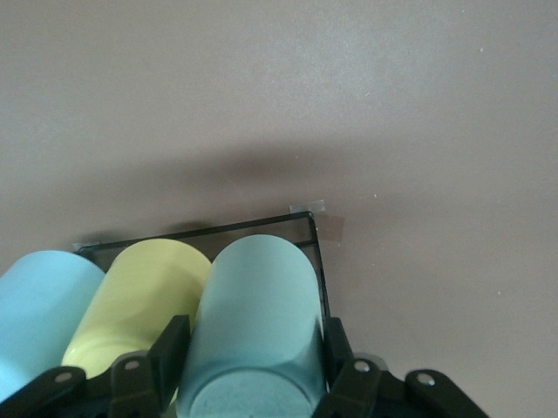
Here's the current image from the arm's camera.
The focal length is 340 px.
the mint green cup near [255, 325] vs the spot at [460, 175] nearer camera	The mint green cup near [255, 325]
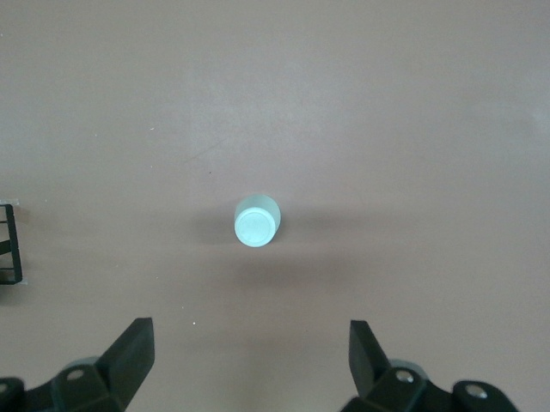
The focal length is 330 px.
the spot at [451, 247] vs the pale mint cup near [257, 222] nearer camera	The pale mint cup near [257, 222]
